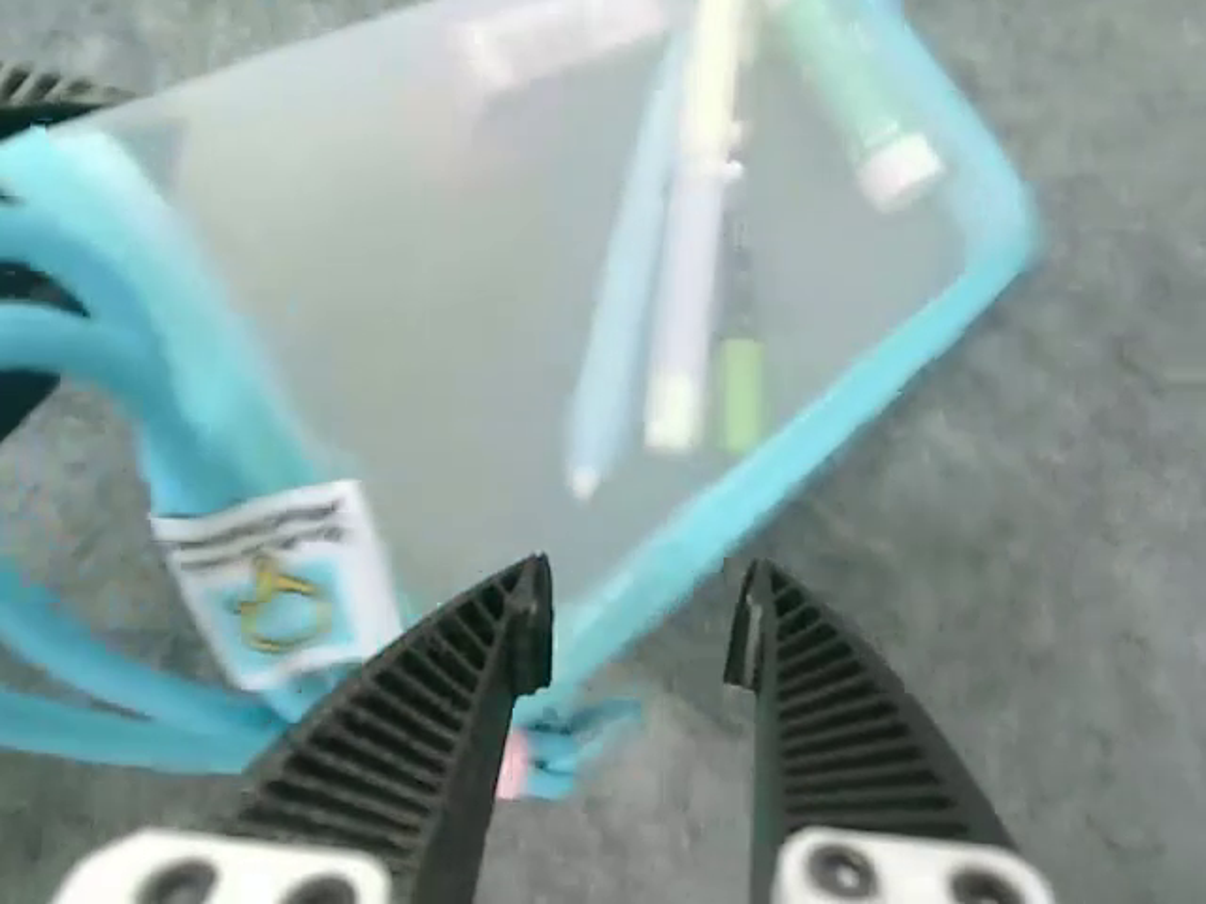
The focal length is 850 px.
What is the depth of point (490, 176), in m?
0.261
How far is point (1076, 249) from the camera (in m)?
0.247
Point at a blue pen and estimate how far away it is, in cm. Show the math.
Pixel: (605, 396)
Edge pixels: (604, 264), (654, 272)
Size in the image = √((654 − 604)² + (272 − 264)²) = 51 px
True size ≈ 1.6 cm
Distance = focal length × true size / size in the image = 850 × 1.6 / 51 = 26.7 cm
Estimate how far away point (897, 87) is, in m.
0.254
